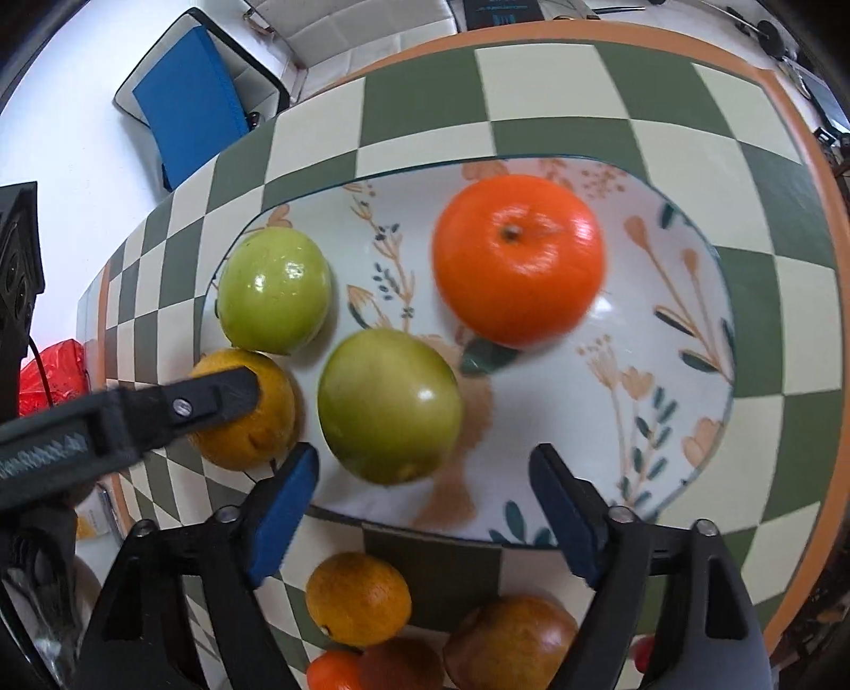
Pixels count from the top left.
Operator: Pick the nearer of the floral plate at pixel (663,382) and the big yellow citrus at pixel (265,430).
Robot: the floral plate
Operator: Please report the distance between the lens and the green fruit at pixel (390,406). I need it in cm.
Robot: 10.0 cm
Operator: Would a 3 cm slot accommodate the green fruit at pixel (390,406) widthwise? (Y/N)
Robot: N
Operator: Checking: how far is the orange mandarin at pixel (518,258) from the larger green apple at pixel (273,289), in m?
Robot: 0.095 m
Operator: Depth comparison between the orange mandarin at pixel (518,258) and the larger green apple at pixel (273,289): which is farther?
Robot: the larger green apple
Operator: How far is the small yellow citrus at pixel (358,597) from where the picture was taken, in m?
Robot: 0.126 m
